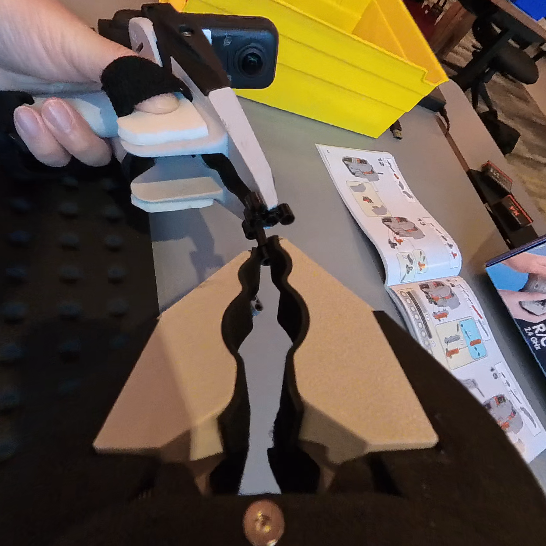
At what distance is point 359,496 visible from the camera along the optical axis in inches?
2.08

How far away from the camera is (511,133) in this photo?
8.976 feet

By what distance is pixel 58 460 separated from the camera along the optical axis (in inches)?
2.40

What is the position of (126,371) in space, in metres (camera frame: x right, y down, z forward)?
(-0.033, 0.022, 0.078)

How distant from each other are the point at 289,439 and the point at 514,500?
0.179 meters

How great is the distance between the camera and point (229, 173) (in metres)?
0.190

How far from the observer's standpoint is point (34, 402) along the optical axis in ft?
0.522

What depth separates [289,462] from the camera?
0.216 meters

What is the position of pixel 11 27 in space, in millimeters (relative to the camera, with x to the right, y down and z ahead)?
(-117, -109, 158)

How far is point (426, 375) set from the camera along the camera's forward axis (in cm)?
7.8

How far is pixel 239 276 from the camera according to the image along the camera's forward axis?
0.112m

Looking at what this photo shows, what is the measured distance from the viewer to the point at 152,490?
2.30 inches

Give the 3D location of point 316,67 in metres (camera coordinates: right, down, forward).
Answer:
(0.043, -0.205, 0.357)
